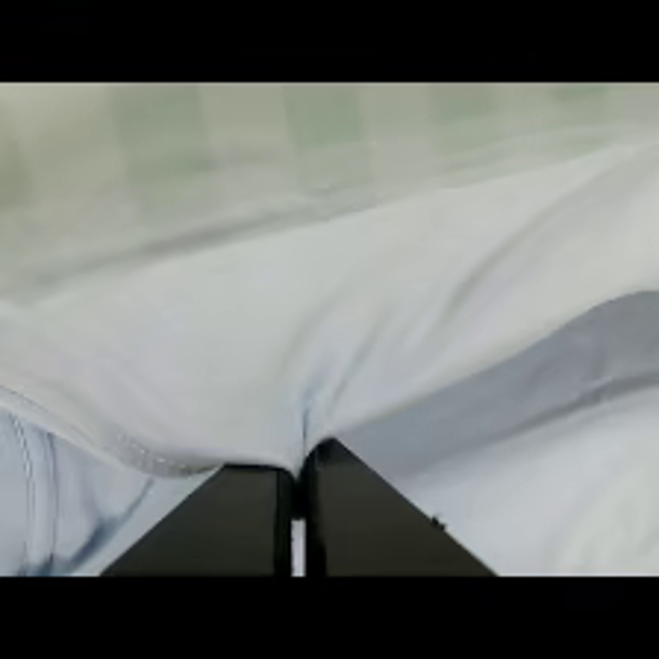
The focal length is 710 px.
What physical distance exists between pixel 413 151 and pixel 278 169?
0.237ft

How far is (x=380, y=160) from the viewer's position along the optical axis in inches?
13.55

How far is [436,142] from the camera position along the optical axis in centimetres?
35.5

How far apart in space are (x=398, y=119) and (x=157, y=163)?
0.121 meters

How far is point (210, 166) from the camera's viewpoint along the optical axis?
0.313 meters

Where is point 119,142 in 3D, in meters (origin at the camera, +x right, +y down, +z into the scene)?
(-0.079, -0.084, 0.297)

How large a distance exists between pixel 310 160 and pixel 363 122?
0.034 metres

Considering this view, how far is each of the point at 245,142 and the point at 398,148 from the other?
0.079 meters

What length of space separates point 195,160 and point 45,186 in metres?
0.064

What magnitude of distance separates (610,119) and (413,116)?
0.414 feet

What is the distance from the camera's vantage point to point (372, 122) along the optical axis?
0.340 m

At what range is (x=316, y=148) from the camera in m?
0.331

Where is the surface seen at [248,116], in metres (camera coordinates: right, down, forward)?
(-0.026, -0.101, 0.317)

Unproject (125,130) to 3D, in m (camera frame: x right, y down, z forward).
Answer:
(-0.077, -0.089, 0.297)

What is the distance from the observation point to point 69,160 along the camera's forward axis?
0.290 m

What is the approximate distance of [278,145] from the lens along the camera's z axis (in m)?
0.324

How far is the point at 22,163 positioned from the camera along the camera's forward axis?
284 millimetres

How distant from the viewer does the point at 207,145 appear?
1.022 feet
